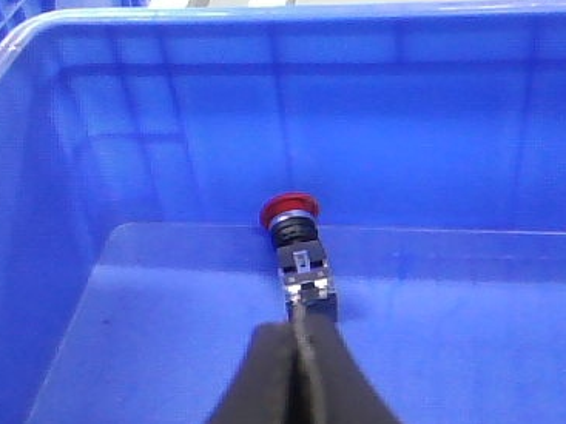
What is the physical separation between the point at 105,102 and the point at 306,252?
0.498ft

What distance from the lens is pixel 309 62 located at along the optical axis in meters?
0.42

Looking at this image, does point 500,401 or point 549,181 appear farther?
point 549,181

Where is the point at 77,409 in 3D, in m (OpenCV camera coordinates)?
(-0.113, 0.108, 0.425)

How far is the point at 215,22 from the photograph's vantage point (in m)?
0.41

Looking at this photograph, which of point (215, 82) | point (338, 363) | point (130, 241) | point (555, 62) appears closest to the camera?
point (338, 363)

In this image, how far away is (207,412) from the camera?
41.7 cm

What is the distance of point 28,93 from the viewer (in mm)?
416

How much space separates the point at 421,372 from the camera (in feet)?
1.40

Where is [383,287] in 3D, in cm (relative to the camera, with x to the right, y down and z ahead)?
(6.1, 4.6, 46.9)

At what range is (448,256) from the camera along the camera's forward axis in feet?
1.58

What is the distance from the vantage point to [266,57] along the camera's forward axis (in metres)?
0.42

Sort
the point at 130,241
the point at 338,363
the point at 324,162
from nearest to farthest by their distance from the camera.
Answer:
the point at 338,363, the point at 324,162, the point at 130,241

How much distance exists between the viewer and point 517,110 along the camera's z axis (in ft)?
1.40

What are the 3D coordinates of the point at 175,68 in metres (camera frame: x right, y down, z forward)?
(-0.063, -0.083, 0.436)

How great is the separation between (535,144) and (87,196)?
0.28m

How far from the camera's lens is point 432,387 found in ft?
1.37

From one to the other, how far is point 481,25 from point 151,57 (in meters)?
0.18

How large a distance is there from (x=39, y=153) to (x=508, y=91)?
26.5 centimetres

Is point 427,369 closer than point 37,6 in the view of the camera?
Yes

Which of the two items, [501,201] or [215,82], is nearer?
[215,82]

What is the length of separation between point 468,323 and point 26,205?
258mm

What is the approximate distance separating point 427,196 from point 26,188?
239 millimetres
